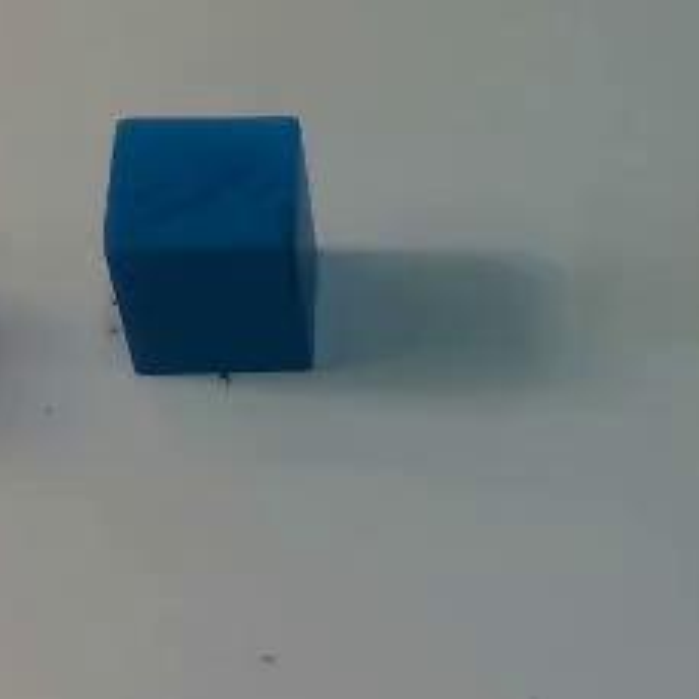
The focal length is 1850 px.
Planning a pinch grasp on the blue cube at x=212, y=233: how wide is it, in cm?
About 5.2 cm
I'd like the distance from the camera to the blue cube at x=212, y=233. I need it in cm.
About 47.5 cm
